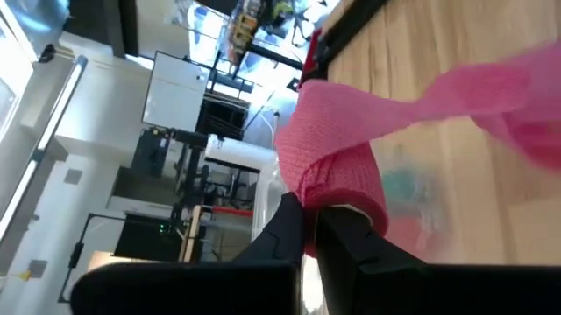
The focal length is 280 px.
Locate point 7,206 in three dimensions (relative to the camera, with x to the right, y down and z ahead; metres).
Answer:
(-2.844, 0.472, 2.895)

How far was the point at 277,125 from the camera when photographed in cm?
374.3

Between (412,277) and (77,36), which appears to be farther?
(77,36)

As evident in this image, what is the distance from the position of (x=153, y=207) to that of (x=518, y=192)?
16.148ft

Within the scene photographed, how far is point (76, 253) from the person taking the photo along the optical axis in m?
3.114

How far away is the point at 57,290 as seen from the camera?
3.859 metres

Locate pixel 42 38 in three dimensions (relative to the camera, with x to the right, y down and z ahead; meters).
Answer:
(-2.853, -1.444, 3.324)

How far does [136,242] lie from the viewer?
3463 mm

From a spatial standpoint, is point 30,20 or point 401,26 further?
point 30,20

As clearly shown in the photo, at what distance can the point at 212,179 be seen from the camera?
4666 millimetres

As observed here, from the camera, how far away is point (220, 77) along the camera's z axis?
486.5cm

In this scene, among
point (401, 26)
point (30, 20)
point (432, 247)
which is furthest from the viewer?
point (30, 20)

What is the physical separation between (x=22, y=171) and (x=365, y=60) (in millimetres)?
3927

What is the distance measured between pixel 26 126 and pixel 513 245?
4768 millimetres

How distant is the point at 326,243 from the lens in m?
0.086

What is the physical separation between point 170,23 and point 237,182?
99.18 inches

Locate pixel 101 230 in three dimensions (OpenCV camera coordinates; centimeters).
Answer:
(-220.9, 85.4, 341.0)

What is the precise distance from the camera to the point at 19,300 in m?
3.689

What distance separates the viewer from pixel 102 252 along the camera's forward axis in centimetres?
339.4

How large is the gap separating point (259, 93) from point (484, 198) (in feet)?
15.915

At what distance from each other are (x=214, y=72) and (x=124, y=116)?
164.4 cm

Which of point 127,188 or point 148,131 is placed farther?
point 127,188

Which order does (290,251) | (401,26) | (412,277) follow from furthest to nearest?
(401,26) → (290,251) → (412,277)
